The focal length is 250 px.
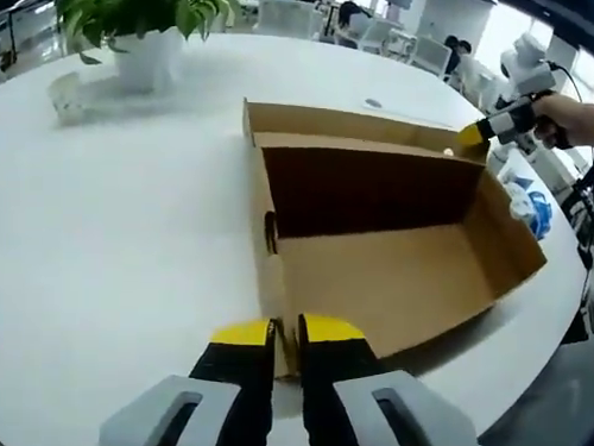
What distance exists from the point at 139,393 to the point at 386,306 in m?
0.224

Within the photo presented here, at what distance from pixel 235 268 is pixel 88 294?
14.5 cm

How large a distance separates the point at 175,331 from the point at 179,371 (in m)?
0.034

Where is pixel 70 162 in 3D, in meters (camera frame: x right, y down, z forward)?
(-0.321, -0.081, 0.242)

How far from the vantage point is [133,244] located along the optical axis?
0.669 feet

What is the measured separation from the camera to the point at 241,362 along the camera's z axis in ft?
0.243

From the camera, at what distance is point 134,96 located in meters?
0.362

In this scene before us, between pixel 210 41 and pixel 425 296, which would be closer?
pixel 425 296

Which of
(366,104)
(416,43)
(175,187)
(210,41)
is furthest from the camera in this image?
(416,43)

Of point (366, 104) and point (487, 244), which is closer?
point (487, 244)

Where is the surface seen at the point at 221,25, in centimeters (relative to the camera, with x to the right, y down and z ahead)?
(-84.9, -229.5, 218.2)

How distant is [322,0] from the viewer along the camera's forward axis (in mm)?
2298

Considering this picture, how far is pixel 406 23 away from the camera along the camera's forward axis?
424.9cm

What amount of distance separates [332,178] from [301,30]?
6.727 ft

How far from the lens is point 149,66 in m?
0.336

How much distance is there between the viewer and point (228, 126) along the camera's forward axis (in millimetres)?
340

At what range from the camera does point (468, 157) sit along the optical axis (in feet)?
0.948
